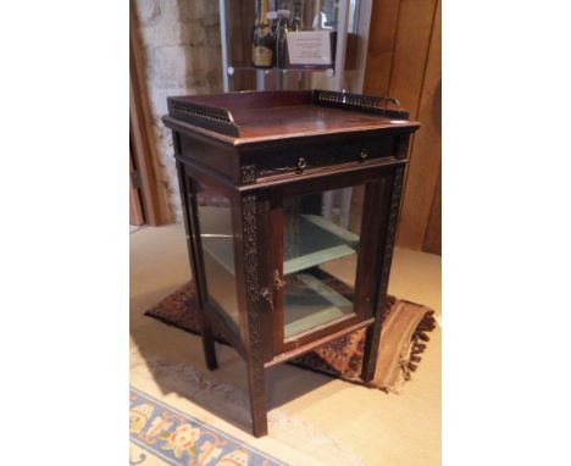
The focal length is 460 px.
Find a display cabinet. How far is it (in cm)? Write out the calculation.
Location: (288, 220)
Endpoints: (266, 432), (290, 93)
Span in pixels = √((290 − 266)² + (432 − 93)²) = 340 px
Physical span ≈ 89.2 cm
Depth = focal length × physical span ÷ span in pixels = 460 × 89.2 ÷ 340 = 120.7 cm
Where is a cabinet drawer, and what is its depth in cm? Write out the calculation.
Location: (316, 156)
Endpoints: (242, 168), (406, 138)
Span in pixels = √((406 − 242)² + (168 − 138)²) = 167 px
Physical span ≈ 39.0 cm
Depth = focal length × physical span ÷ span in pixels = 460 × 39.0 ÷ 167 = 107.4 cm
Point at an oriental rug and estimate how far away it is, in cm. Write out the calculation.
Location: (341, 350)
Endpoints: (145, 314), (423, 350)
Span in pixels = √((423 − 145)² + (350 − 314)²) = 280 px
Physical span ≈ 104.8 cm
Depth = focal length × physical span ÷ span in pixels = 460 × 104.8 ÷ 280 = 172.2 cm
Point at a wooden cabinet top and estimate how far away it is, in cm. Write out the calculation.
Location: (283, 115)
Endpoints: (164, 117), (408, 115)
Span in pixels = √((408 − 164)² + (117 − 115)²) = 244 px
Physical span ≈ 64.0 cm
Depth = focal length × physical span ÷ span in pixels = 460 × 64.0 ÷ 244 = 120.7 cm
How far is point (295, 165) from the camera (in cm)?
104.9
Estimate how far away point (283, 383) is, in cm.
154.4
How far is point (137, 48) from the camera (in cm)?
223.7
